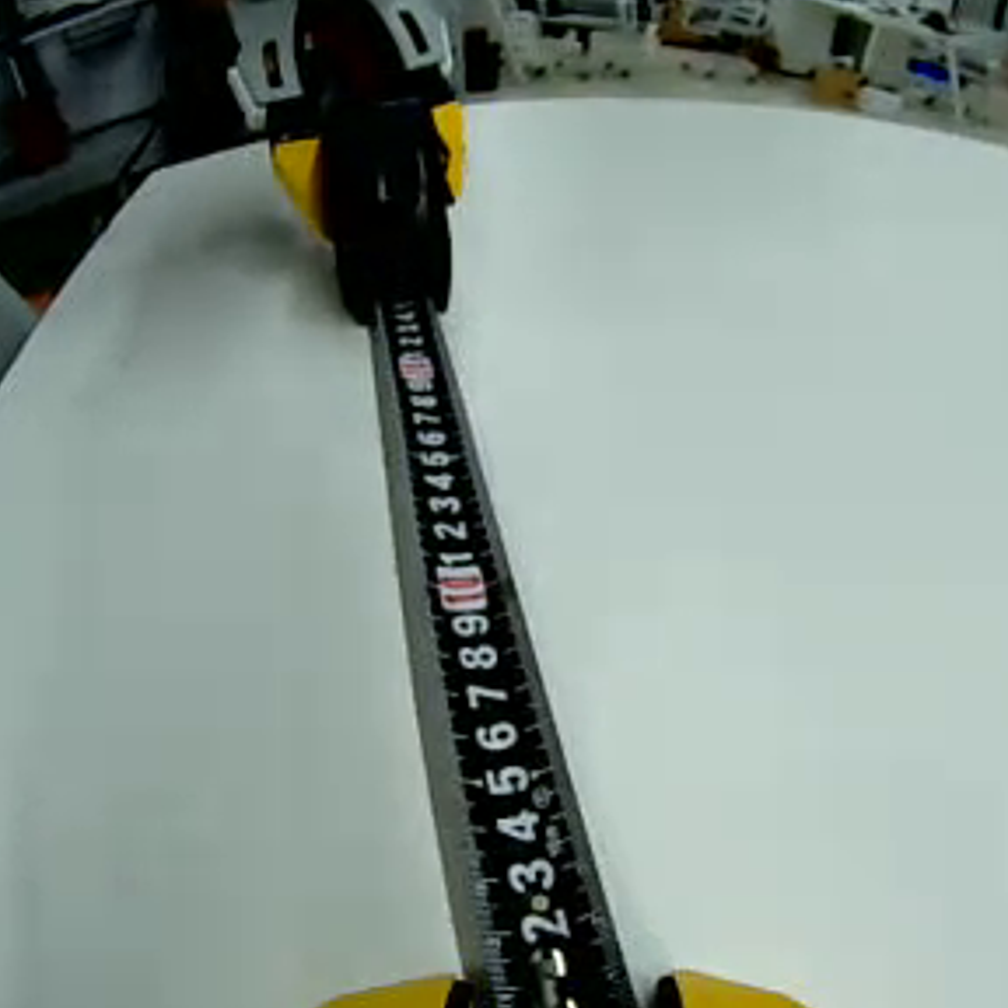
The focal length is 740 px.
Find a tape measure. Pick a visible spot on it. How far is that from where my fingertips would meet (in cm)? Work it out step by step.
Where the fingertips would meet: pixel (586, 945), depth ≈ 12.5 cm
Tape measure: pixel (558, 995), depth ≈ 11.5 cm
Forward = object depth − fingertip depth = 11.5 − 12.5 = -1.0 cm
Right of the fingertips ≈ -0.5 cm
Down from the fingertips ≈ 0.5 cm
Distance = √(forward² + right² + down²) = √((-1.0)² + (-0.5)² + 0.5²) = 1.2 cm
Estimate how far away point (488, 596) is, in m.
0.177
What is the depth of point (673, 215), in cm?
34.9
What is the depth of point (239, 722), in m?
0.155
